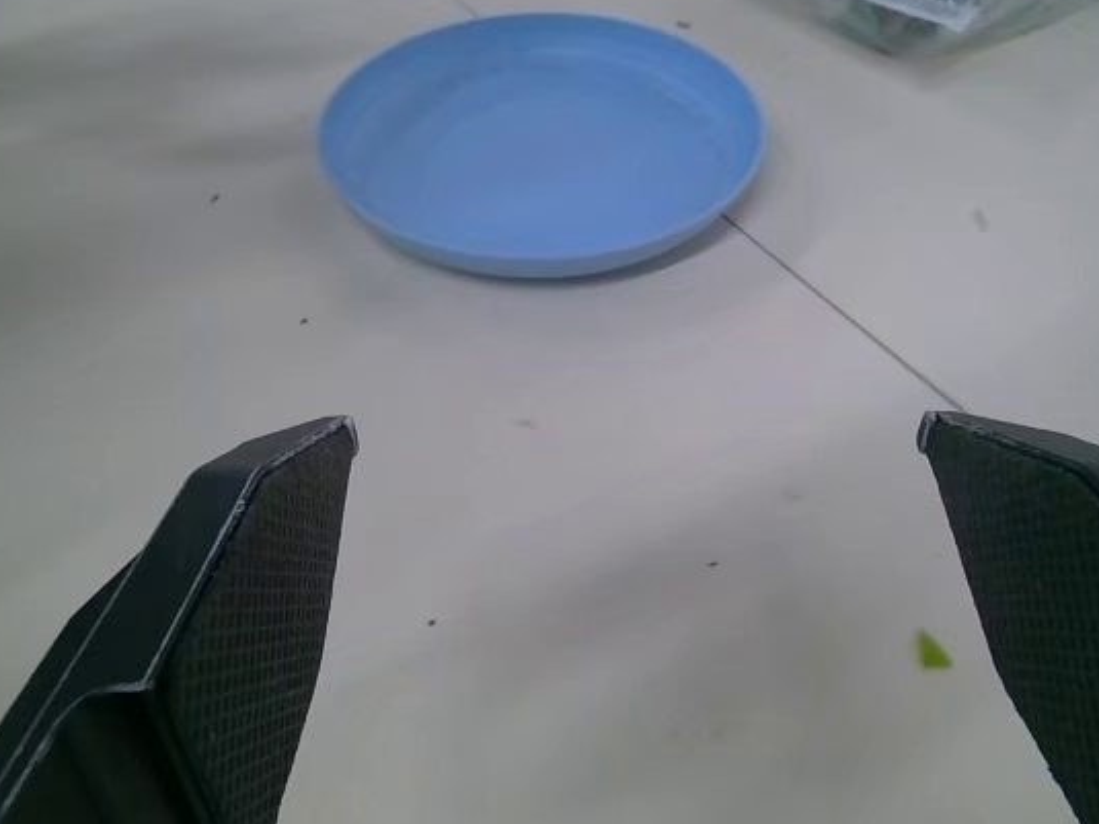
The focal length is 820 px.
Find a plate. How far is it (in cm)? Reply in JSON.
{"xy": [541, 140], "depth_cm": 38.8}
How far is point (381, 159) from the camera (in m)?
0.374
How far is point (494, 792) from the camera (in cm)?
18.7
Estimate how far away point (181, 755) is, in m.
0.061
